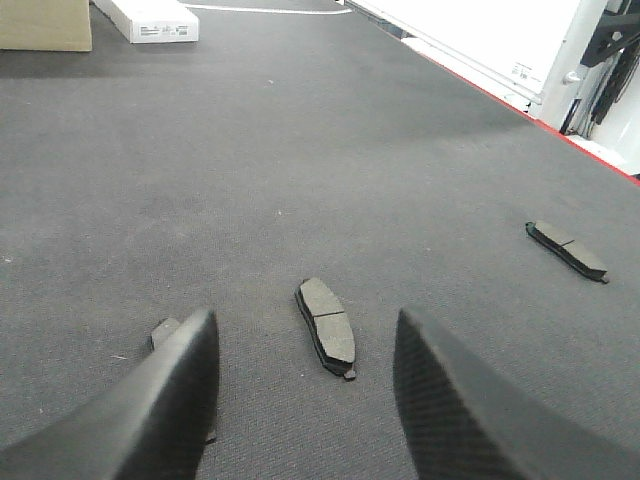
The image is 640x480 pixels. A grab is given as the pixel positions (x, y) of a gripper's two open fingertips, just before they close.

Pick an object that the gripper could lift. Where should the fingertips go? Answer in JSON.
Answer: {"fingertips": [[297, 327], [354, 320]]}

